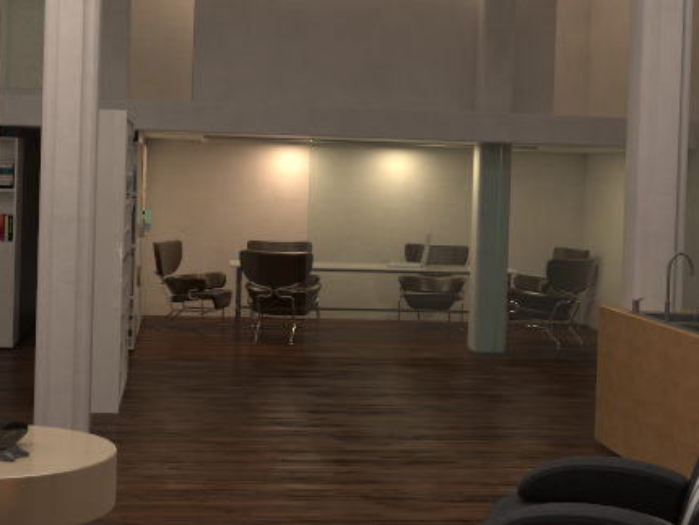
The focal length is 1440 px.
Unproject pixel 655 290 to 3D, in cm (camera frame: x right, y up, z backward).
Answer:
(248, -22, -1168)

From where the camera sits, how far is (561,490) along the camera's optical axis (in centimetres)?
720

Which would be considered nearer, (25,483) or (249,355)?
(25,483)

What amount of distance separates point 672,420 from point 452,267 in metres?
7.33

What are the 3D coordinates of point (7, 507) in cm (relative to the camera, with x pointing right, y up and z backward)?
(-178, -128, -758)

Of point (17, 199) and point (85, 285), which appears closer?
point (85, 285)

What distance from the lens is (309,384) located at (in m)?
15.1

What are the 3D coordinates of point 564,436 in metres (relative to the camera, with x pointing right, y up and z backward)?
(1.86, -1.50, -12.49)

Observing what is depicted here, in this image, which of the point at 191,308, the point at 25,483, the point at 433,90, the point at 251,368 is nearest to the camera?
the point at 25,483

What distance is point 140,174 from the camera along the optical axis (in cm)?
1786

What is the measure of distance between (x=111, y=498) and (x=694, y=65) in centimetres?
1140

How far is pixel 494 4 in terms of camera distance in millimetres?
17855

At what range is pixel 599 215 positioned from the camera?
17.7 metres

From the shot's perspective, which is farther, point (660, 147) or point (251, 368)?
point (251, 368)

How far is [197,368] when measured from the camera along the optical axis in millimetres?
16011

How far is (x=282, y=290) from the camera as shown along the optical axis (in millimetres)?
18461

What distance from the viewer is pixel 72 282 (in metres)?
11.1

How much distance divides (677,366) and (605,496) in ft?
10.8

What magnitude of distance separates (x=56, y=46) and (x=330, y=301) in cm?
696

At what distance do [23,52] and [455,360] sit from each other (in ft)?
21.1

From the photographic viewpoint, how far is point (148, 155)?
842 inches

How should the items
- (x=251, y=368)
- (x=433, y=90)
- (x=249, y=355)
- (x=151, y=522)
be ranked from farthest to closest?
1. (x=433, y=90)
2. (x=249, y=355)
3. (x=251, y=368)
4. (x=151, y=522)

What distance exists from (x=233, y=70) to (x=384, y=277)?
10.7 ft
